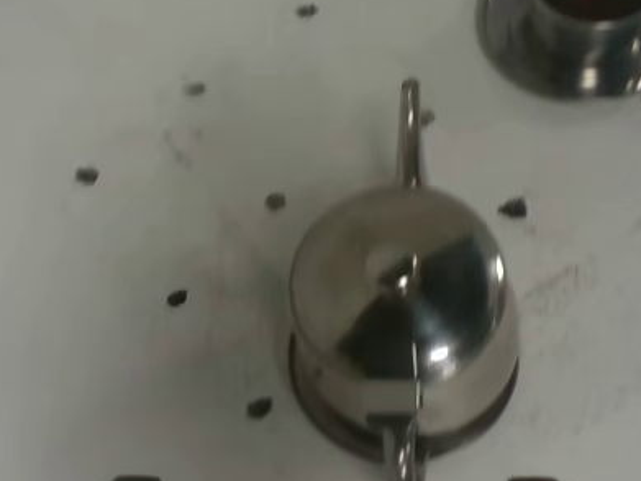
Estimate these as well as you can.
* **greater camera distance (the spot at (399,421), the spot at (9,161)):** The spot at (9,161).
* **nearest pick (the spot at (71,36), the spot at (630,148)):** The spot at (630,148).
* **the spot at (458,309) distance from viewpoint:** 32.4 cm.
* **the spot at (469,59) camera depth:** 46.8 cm.
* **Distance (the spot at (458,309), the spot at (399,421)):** 4.2 cm.
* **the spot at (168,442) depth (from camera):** 41.8 cm.
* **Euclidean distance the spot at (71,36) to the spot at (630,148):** 27.8 cm.
